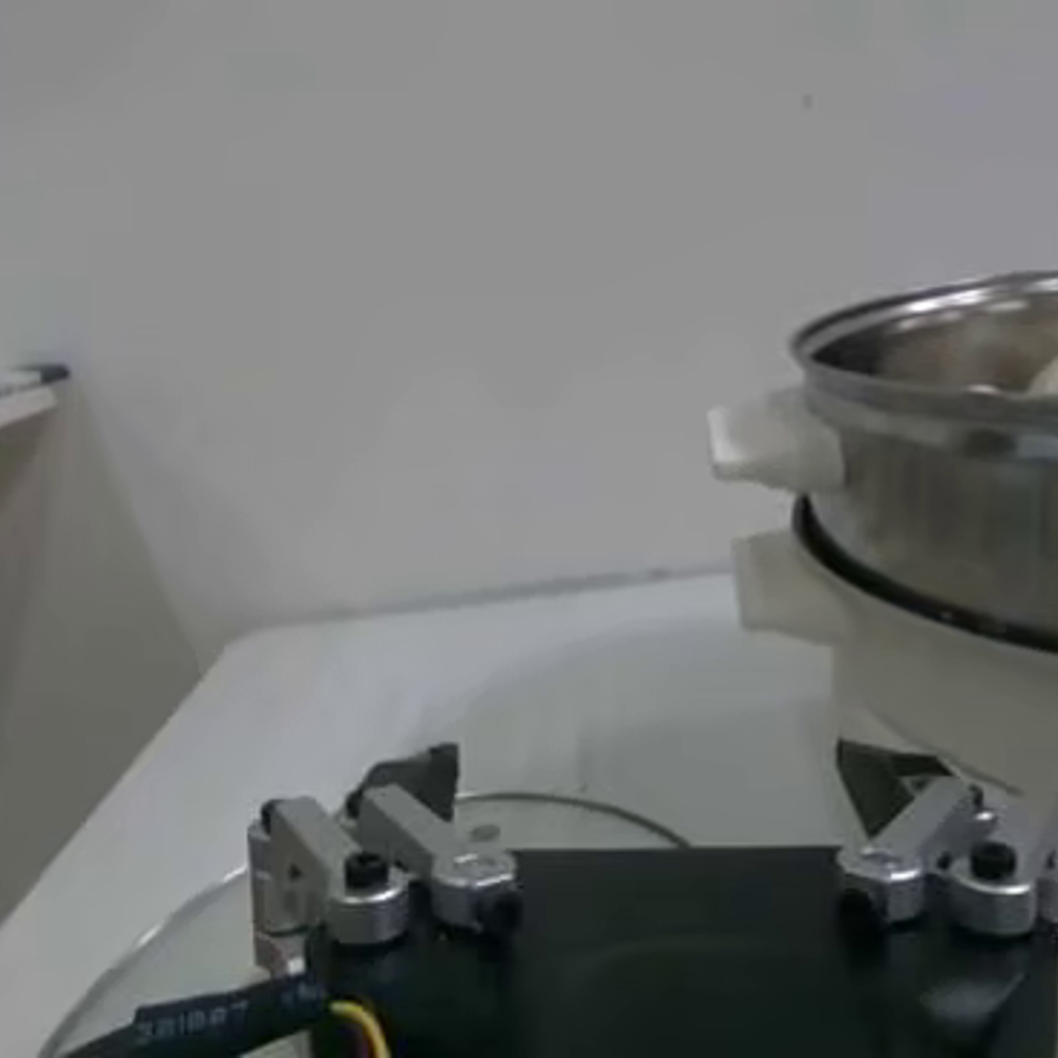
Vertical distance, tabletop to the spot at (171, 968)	0.0 centimeters
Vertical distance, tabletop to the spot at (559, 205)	27.7 centimeters
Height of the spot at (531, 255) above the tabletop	24.6 centimeters
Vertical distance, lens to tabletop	29.2 centimeters
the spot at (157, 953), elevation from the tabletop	0.0 centimeters
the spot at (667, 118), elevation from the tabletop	32.1 centimeters
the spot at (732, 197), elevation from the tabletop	26.6 centimeters
